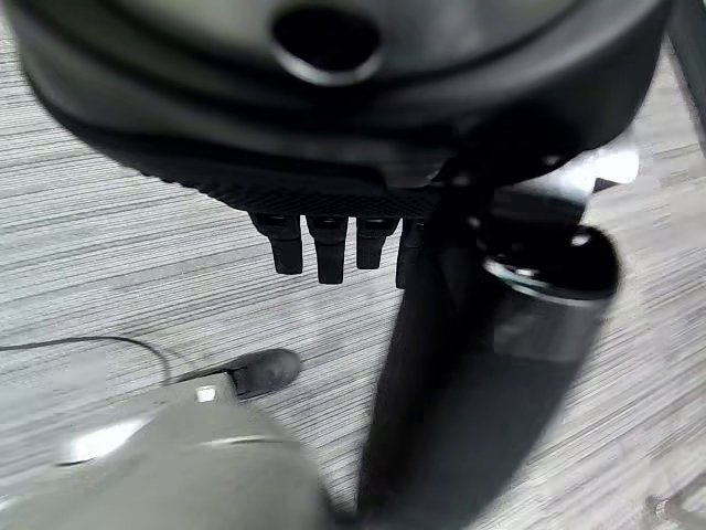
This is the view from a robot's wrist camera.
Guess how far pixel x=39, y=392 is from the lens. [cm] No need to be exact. About 48 centimetres from the camera.
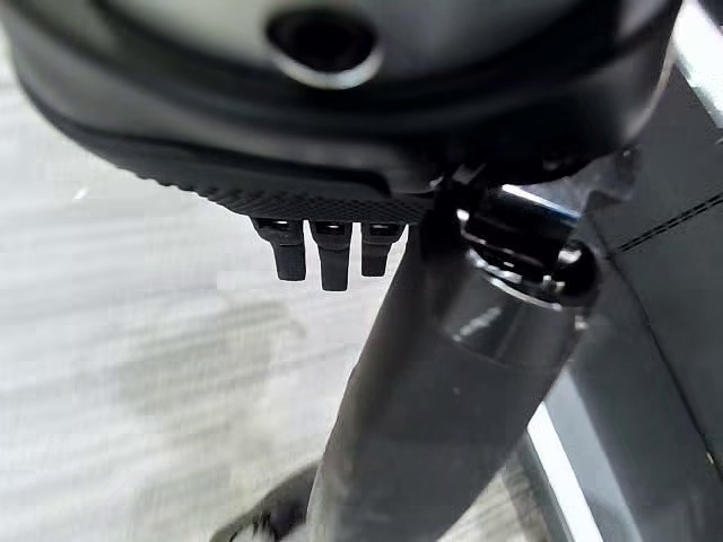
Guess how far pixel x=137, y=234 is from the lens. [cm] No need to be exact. About 61 centimetres from the camera.
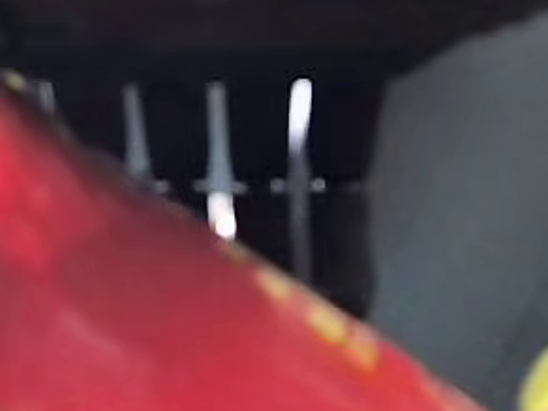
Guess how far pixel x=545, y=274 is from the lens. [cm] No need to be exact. About 52 centimetres from the camera.
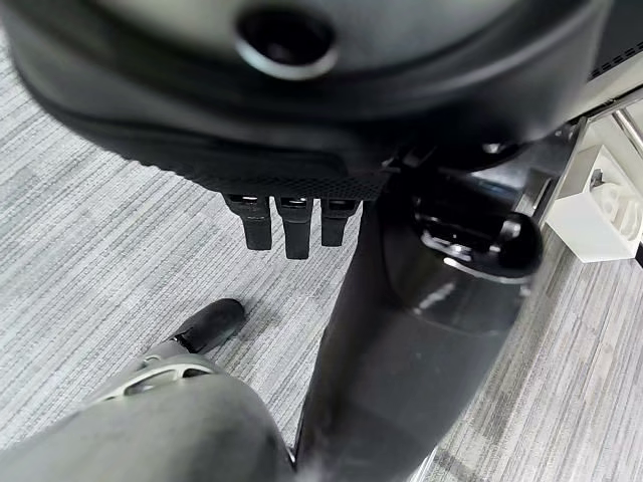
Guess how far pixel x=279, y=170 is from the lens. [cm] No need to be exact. About 7 centimetres from the camera.
